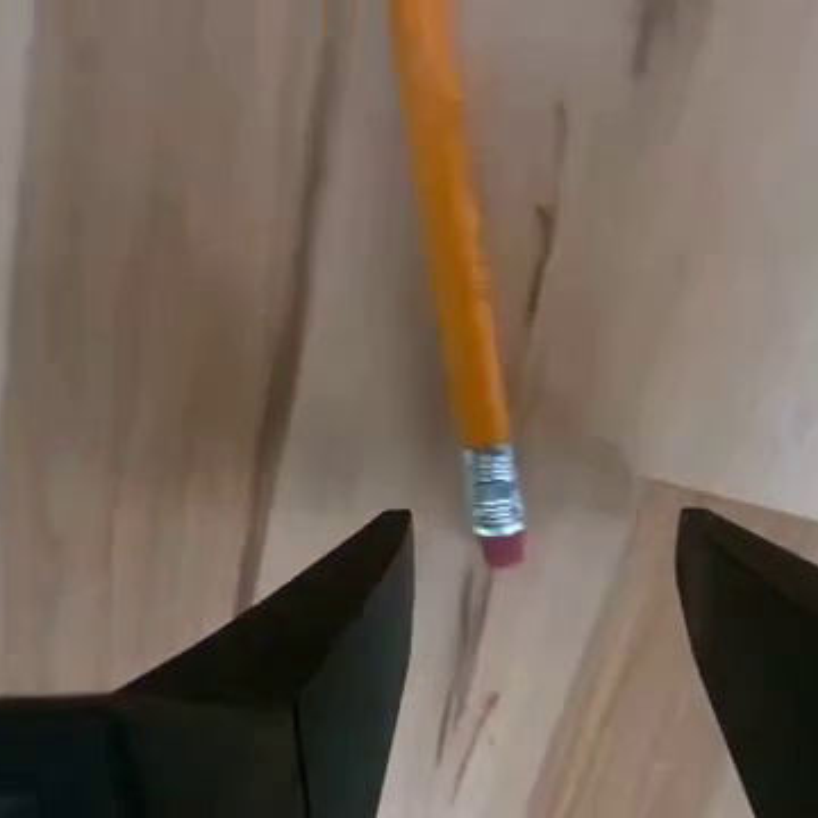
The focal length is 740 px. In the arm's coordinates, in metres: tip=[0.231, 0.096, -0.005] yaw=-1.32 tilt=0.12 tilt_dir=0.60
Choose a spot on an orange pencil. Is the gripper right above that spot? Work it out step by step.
Orange pencil: pixel (444, 228)
Spot straight below the gripper: (557, 518)
Gap right in the image ≈ -0.017 m
Gap up in the image ≈ 0.044 m
Image right, in the arm's axes = (cos(yaw), sin(yaw)) = (cos(-1.32), sin(-1.32)) = (0.248, -0.969)
Image up, in the arm's axes = (-sin(yaw), cos(yaw)) = (0.969, 0.248)
Move = gap right × image right + gap up × image up = -0.017 × (0.248, -0.969) + 0.044 × (0.969, 0.248) = (0.038, 0.027) m
New position = tip + move = (0.231, 0.096) + (0.038, 0.027) = (0.269, 0.123) m
Distance to move = √(0.038² + 0.027²) = 0.047 m
Lined up (within 0.02 m)? 0.047 ≥ 0.02, so no
